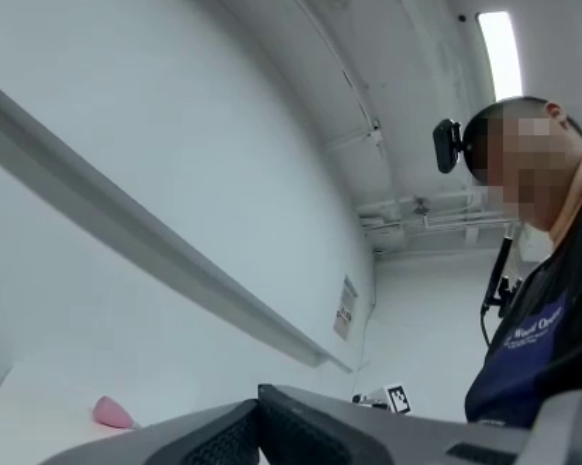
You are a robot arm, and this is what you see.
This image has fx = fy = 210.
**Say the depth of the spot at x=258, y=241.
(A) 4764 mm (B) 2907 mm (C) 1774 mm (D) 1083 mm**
(D) 1083 mm

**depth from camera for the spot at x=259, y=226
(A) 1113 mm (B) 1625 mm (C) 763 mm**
(A) 1113 mm

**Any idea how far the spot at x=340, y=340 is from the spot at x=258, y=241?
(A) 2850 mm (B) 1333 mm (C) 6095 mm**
(B) 1333 mm

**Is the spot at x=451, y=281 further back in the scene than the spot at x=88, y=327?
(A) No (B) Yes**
(B) Yes

